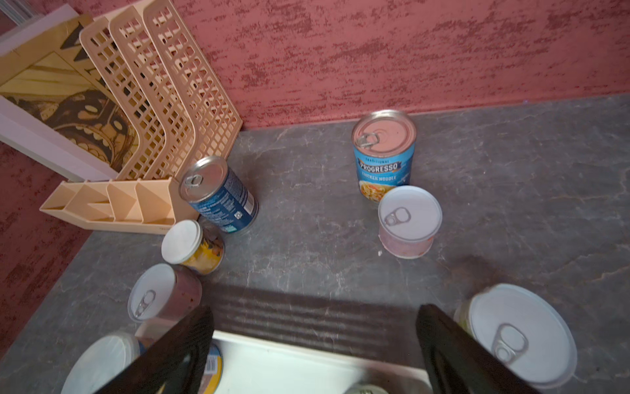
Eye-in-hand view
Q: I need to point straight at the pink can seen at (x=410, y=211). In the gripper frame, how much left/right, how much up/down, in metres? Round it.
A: right: 0.13 m / down: 0.06 m
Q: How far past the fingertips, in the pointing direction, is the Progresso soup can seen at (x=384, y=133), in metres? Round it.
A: approximately 0.24 m
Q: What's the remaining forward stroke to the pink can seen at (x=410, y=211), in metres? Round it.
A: approximately 0.18 m
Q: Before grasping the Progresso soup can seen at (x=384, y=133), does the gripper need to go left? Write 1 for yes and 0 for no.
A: 0
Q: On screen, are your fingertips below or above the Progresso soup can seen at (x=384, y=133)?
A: below
